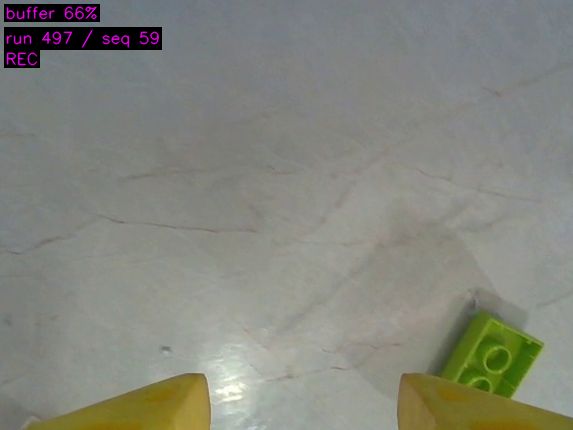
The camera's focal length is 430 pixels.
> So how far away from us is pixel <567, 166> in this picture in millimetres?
around 184 mm
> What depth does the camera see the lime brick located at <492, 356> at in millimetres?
around 187 mm
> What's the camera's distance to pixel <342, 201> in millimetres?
around 175 mm
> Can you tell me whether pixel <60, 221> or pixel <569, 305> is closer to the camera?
pixel <60, 221>
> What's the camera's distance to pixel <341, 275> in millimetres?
around 180 mm
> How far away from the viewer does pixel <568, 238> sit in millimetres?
around 190 mm
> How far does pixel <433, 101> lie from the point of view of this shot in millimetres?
around 173 mm
